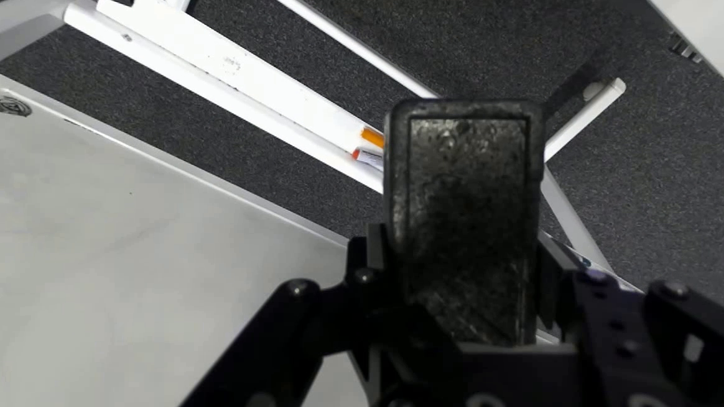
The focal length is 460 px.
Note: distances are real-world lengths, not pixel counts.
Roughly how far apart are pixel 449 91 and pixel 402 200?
55.75 inches

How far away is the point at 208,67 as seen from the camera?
2.077 feet

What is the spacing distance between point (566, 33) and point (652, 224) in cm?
104.2

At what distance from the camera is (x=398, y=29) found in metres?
1.354

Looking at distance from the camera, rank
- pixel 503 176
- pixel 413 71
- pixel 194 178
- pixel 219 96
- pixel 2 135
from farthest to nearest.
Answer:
pixel 413 71 > pixel 219 96 > pixel 194 178 > pixel 2 135 > pixel 503 176

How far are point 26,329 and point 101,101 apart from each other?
1.457 meters

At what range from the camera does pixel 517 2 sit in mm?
1322

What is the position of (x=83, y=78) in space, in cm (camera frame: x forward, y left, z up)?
(149.6, 90.9, 41.0)

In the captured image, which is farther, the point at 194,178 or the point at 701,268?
the point at 701,268

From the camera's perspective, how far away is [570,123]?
1.581 meters

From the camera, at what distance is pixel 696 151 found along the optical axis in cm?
171.9

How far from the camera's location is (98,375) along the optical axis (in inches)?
12.92

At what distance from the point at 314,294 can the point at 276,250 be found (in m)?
0.407

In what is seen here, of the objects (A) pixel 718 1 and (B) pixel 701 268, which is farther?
(B) pixel 701 268

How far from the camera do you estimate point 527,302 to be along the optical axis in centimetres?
14.5

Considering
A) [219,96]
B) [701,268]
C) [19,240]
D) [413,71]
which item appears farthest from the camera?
[701,268]

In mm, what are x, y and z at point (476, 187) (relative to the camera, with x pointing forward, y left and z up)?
(142, -36, 5)

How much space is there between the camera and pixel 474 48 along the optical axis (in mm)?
1395

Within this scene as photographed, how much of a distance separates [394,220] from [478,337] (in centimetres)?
4.7

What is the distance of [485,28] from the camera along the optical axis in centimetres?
136.0

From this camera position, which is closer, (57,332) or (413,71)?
(57,332)

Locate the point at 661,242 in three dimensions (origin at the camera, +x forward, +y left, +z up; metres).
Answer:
(2.004, -1.354, -0.174)

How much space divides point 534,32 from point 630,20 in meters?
0.314
